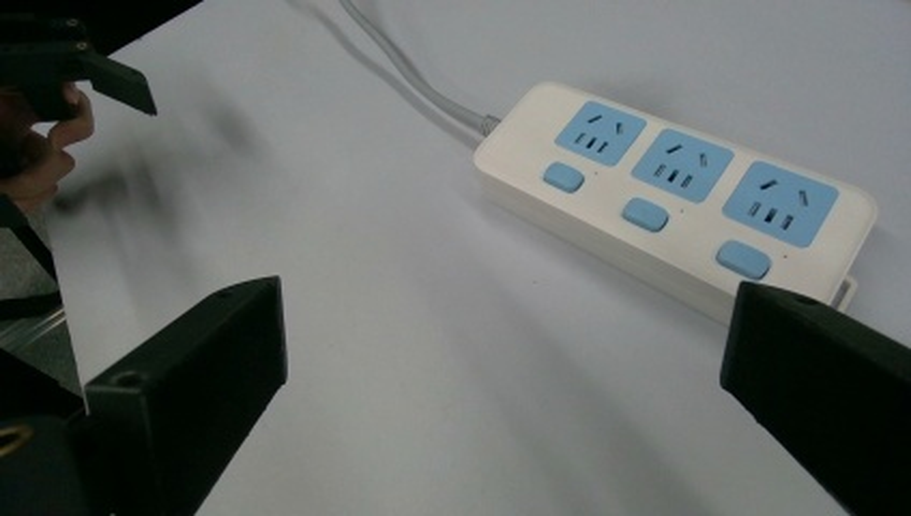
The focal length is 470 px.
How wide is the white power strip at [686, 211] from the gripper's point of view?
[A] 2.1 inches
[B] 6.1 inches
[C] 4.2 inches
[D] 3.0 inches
[D]
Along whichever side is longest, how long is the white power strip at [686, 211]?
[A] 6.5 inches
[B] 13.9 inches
[A]
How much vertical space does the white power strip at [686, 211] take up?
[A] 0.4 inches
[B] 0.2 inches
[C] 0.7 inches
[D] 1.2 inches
[D]
